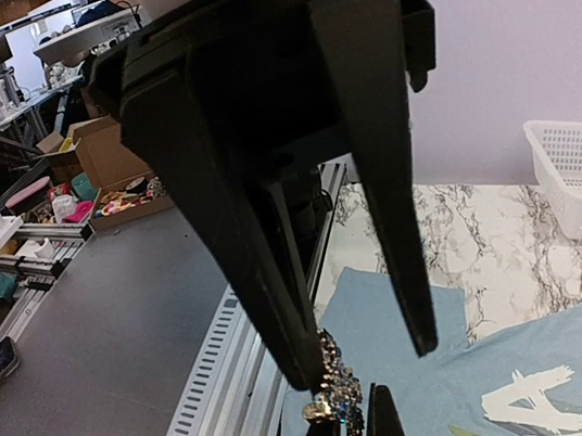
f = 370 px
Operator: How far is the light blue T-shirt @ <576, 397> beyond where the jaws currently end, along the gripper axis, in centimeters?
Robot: 14.0 centimeters
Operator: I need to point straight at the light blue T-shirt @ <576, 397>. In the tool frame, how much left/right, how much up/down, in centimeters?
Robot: 25.9 centimeters right; 22.5 centimeters down
